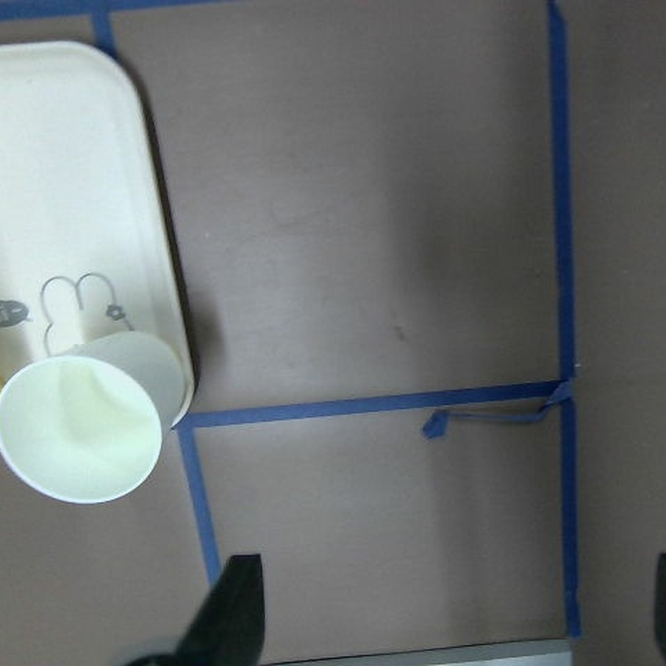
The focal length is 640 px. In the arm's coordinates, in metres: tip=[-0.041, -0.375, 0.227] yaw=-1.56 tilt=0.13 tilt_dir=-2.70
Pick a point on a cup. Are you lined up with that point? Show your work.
Cup: pixel (83, 416)
Where the gripper would land: (416, 340)
Error right in the image ≈ -0.191 m
Error up in the image ≈ -0.032 m
Image right, in the arm's axes = (cos(yaw), sin(yaw)) = (cos(-1.56), sin(-1.56)) = (0.011, -1.000)
Image up, in the arm's axes = (-sin(yaw), cos(yaw)) = (1.000, 0.011)
Move = error right × image right + error up × image up = -0.191 × (0.011, -1.000) + (-0.032) × (1.000, 0.011) = (-0.034, 0.191) m
Target = tip + move = (-0.041, -0.375) + (-0.034, 0.191) = (-0.075, -0.184) m
Length of the move = √((-0.034)² + 0.191²) = 0.194 m
Lined up (within 0.02 m)? 0.194 ≥ 0.02, so no
